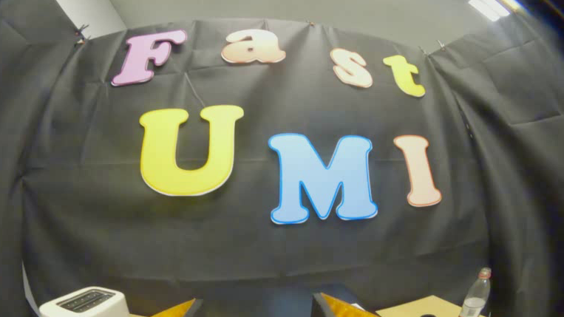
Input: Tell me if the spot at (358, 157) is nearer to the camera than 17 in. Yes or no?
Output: No.
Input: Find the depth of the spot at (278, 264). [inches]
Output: About 25.3 in.
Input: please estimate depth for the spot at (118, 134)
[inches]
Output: 26.8 in or so.
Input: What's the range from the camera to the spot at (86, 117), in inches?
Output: Estimated at 26.5 in.
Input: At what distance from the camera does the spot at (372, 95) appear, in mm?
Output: About 956 mm.
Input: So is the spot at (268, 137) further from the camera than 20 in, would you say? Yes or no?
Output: Yes.
